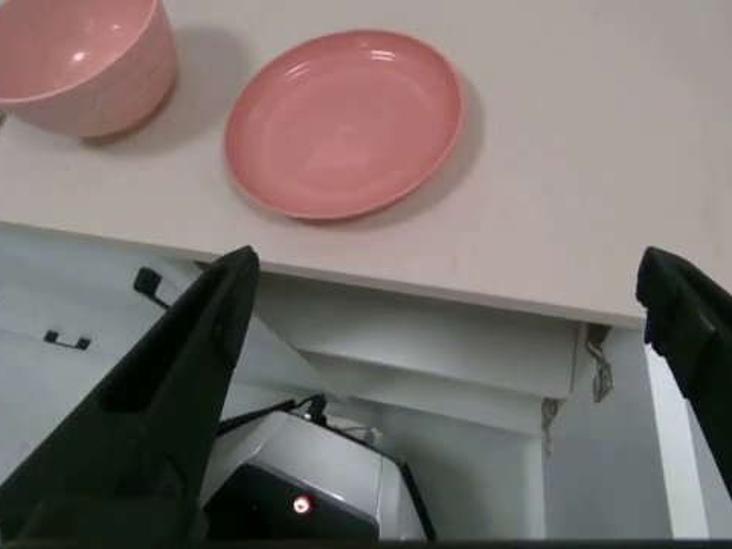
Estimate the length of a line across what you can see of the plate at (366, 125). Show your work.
Actual span: about 16.8 cm
Endpoints: (226, 125), (461, 125)
Span in the image = 461 - 226 = 235 px
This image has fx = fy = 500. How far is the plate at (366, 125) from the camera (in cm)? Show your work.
Distance from the camera = focal length * actual span / span in the image = 500 * 16.8 / 235 = 35.7 cm
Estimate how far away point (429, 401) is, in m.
0.879
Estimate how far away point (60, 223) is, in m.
0.362
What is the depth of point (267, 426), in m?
0.854
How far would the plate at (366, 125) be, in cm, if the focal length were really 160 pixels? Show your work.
Distance from the camera = focal length * actual span / span in the image = 160 * 16.8 / 235 = 11.4 cm
